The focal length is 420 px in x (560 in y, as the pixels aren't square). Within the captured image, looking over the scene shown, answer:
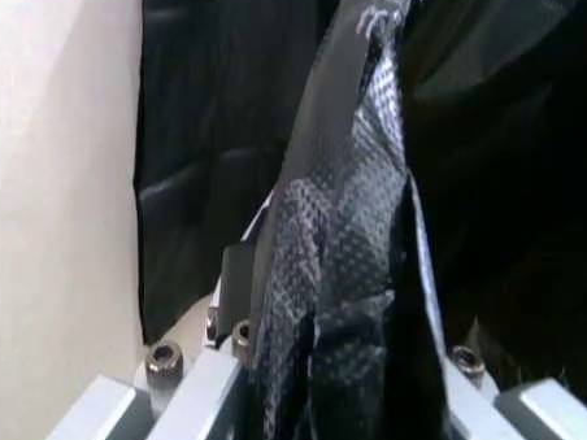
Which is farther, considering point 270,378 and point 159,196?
point 159,196

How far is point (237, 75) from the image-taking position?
357 mm

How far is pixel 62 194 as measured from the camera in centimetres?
35.2

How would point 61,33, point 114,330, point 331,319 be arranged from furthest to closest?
1. point 114,330
2. point 61,33
3. point 331,319

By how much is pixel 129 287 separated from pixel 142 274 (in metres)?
0.102

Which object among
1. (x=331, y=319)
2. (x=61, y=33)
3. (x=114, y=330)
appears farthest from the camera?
(x=114, y=330)

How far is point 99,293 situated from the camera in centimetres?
39.2

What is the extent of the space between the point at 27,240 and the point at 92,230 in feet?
0.181

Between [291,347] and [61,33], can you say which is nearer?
[291,347]

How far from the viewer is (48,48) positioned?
1.028ft

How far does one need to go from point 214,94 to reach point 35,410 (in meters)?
0.301

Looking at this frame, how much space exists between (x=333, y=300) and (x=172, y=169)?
0.270 m

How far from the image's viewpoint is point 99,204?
370 mm

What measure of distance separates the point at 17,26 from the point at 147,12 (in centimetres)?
11.5

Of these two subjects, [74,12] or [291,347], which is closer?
[291,347]

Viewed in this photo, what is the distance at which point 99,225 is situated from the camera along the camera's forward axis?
1.231 feet

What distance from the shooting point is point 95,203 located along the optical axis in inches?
14.52

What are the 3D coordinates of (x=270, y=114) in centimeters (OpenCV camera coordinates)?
(-2.3, -7.3, 39.5)

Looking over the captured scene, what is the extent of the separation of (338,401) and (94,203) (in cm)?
35.1

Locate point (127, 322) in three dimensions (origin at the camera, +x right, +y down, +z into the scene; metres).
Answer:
(-0.171, 0.080, 0.415)

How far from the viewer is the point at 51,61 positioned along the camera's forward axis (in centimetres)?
31.8

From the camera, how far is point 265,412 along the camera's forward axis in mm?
79

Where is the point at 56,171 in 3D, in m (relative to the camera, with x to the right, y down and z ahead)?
(-0.206, -0.031, 0.345)
